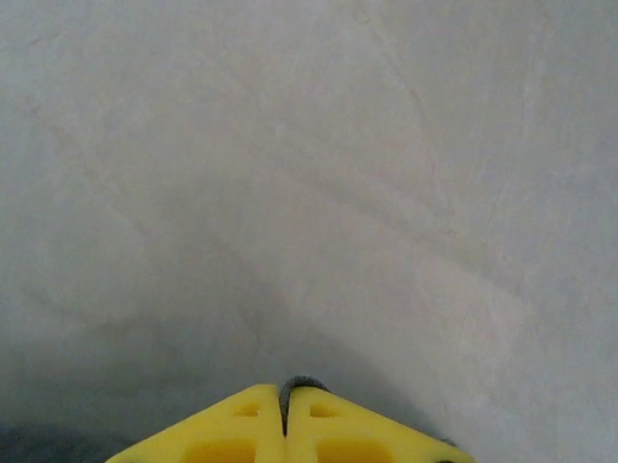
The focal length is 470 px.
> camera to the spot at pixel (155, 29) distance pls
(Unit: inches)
around 6.2 inches
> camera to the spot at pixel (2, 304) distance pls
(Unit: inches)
around 6.0 inches
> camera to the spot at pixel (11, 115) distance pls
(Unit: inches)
around 5.9 inches
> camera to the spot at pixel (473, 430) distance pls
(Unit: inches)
around 7.5 inches
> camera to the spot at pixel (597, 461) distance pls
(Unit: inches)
around 8.1 inches
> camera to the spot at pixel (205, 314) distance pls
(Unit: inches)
around 6.5 inches
